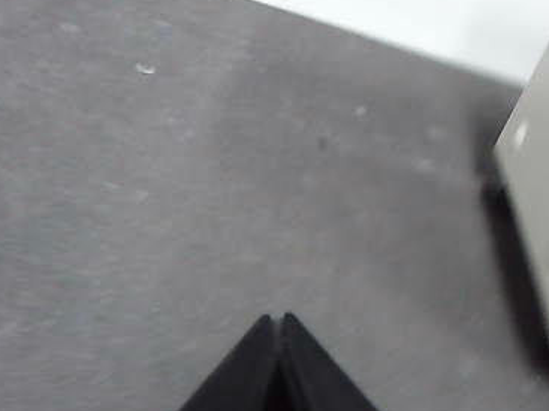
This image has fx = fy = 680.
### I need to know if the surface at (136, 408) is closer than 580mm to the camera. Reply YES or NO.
YES

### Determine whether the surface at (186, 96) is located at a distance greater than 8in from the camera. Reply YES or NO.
YES

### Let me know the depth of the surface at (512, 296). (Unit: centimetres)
39.7cm

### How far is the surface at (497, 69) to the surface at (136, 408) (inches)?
23.5in

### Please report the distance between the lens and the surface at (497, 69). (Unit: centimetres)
73.1cm

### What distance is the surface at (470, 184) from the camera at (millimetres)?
502mm

